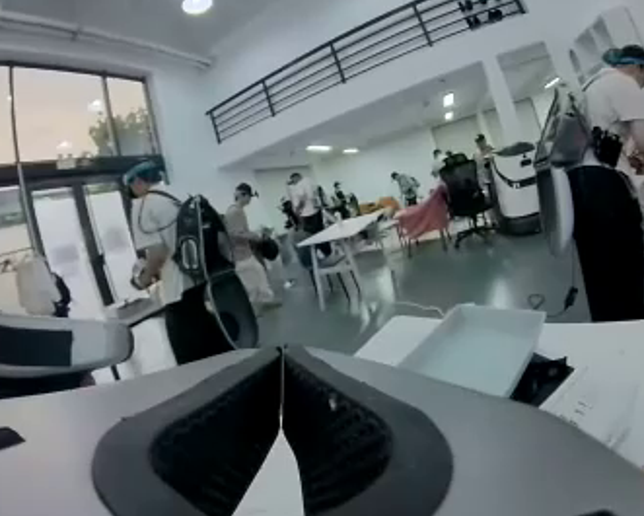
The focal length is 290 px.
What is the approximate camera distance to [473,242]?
3.526 metres

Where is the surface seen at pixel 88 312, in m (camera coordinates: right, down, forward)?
(-3.243, 0.897, 3.426)

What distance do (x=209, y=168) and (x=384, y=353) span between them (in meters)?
5.371

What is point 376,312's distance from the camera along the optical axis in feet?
8.828

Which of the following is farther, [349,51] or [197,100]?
[197,100]

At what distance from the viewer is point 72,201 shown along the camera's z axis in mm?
3315

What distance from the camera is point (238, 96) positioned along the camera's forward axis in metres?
4.880

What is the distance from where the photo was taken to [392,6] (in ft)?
11.545

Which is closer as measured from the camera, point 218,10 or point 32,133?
point 32,133

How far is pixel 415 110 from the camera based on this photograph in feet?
15.065

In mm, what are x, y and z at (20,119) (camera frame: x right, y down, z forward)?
(-4175, -1777, 2524)

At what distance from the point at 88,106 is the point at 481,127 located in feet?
21.680

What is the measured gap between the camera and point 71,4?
2.374 meters

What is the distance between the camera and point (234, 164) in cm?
548.0

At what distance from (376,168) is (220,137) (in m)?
3.163

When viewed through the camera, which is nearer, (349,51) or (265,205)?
(349,51)

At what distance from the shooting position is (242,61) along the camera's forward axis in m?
4.656

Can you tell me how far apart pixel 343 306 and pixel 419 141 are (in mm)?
3709

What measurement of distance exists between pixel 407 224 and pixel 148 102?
4924 mm

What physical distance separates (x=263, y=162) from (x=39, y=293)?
4.471 metres

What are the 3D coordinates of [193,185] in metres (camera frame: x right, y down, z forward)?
(-2.342, -1.283, 4.921)

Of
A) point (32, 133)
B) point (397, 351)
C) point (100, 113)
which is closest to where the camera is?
point (397, 351)

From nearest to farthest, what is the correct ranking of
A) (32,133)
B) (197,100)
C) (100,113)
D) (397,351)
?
(397,351) → (32,133) → (100,113) → (197,100)
